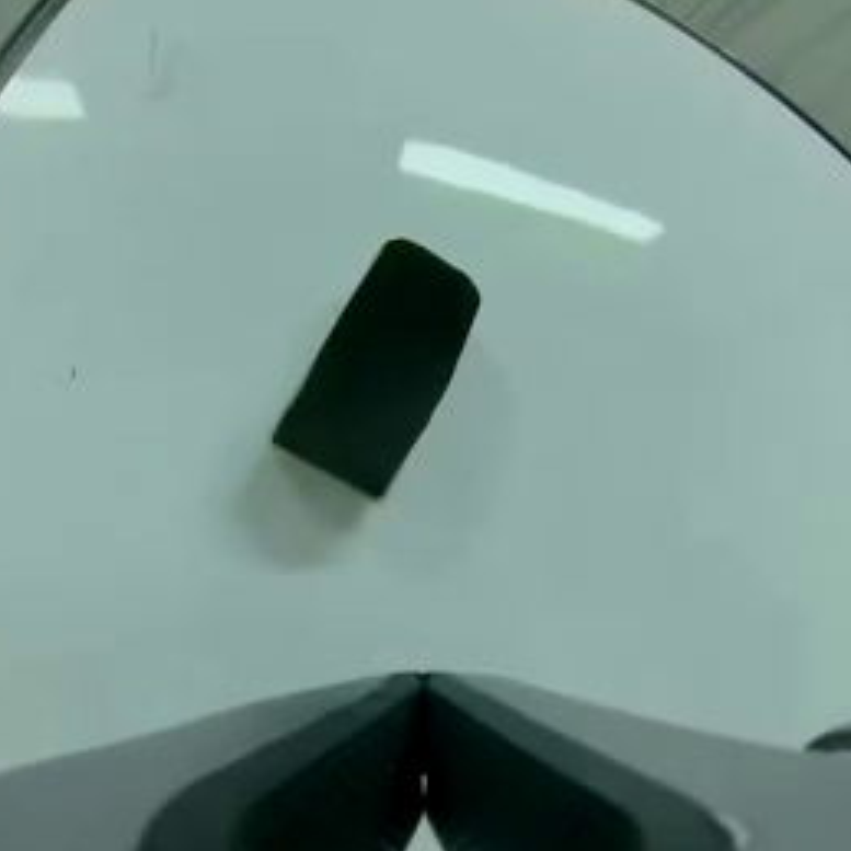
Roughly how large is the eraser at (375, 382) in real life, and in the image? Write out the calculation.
Real size ≈ 10.1 cm
Edge pixels: (325, 471), (445, 259)
Size in the image = √((445 − 325)² + (471 − 259)²) = 244 px
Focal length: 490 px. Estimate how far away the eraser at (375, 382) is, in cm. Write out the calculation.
Distance from the camera = focal length × real size ÷ size in the image = 490 × 10.1 ÷ 244 = 20.3 cm
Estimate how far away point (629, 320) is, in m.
0.259
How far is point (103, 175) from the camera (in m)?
0.173
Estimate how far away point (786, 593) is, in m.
0.278
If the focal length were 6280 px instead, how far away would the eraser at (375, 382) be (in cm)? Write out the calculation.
Distance from the camera = focal length × real size ÷ size in the image = 6280 × 10.1 ÷ 244 = 260.0 cm
